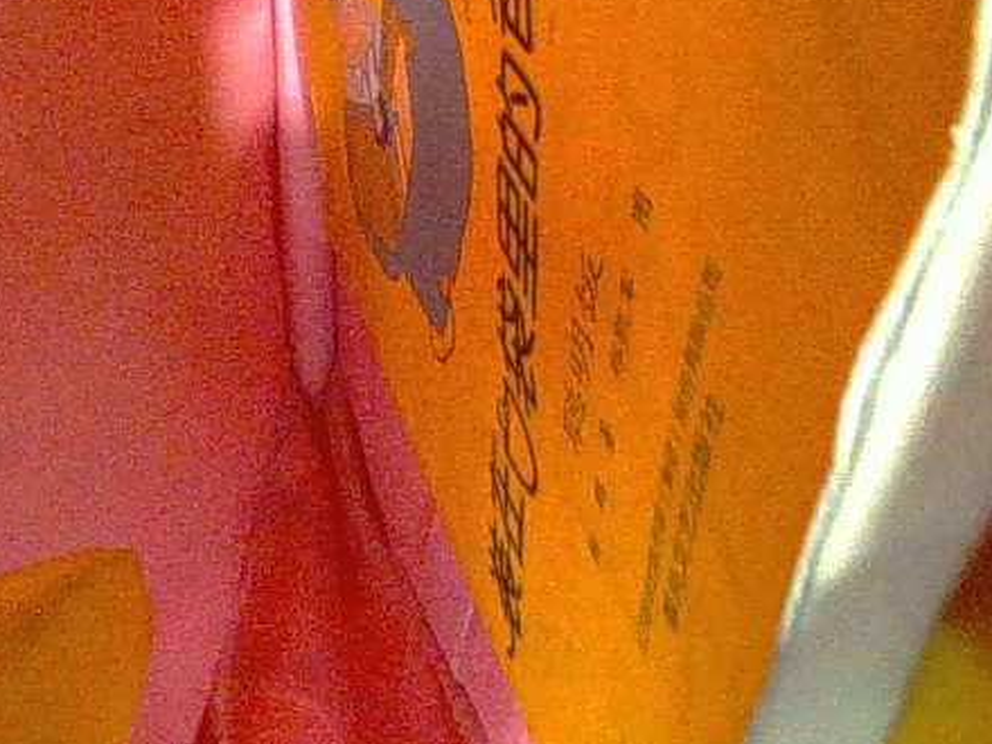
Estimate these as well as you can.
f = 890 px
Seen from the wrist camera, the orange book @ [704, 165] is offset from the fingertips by 2 centimeters right.
